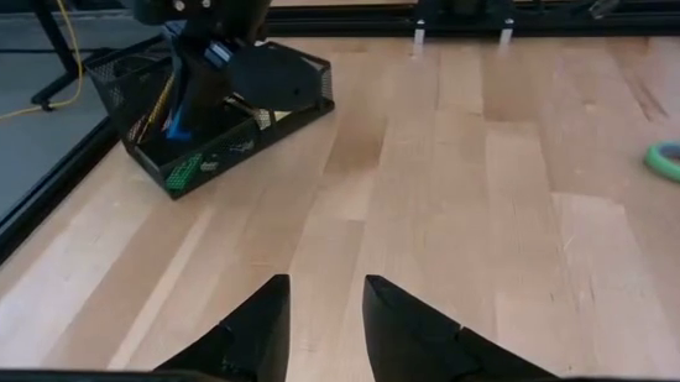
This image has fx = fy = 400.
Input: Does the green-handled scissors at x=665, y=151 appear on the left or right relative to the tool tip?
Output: right
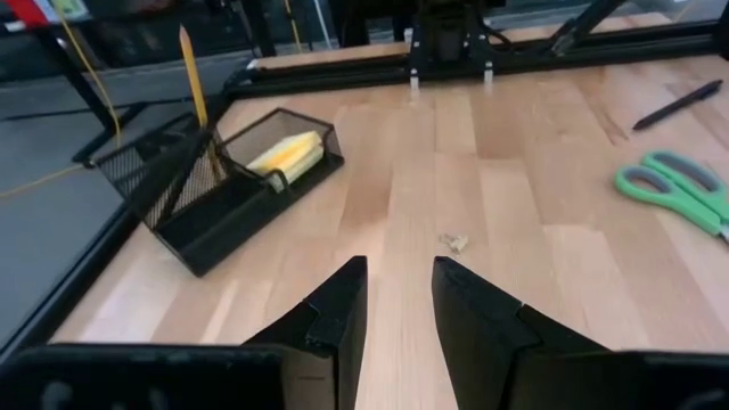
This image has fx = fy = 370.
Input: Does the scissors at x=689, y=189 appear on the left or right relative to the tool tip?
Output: right
